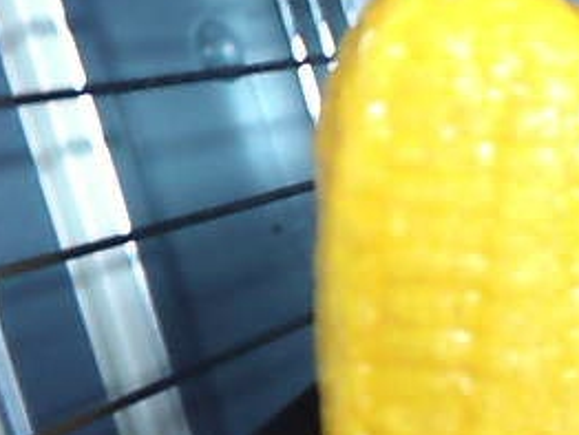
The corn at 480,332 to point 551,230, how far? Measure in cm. 1.3 cm
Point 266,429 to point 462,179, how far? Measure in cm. 3.8 cm
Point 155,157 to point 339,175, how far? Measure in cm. 14.6 cm
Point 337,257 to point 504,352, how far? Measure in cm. 2.0 cm
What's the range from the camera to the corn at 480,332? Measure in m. 0.099 m
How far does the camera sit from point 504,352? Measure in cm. 9.9 cm
